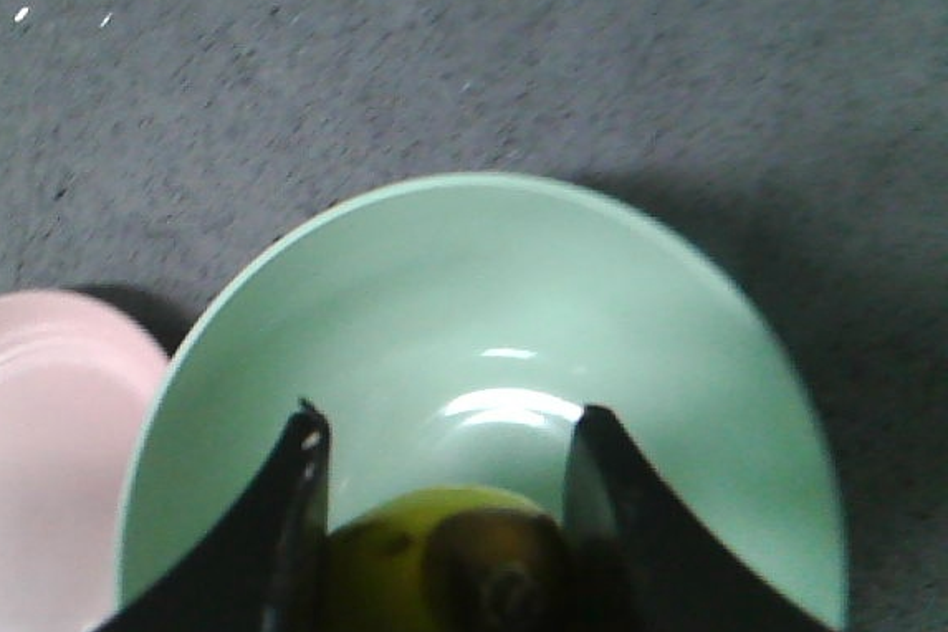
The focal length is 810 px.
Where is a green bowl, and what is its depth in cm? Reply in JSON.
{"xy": [449, 313], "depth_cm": 29.2}
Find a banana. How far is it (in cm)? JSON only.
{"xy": [454, 571], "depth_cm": 8.4}
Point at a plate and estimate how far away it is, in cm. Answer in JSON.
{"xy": [19, 404], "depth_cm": 37.0}
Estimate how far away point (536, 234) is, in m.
0.250
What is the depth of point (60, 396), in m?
0.364
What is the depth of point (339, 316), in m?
0.282
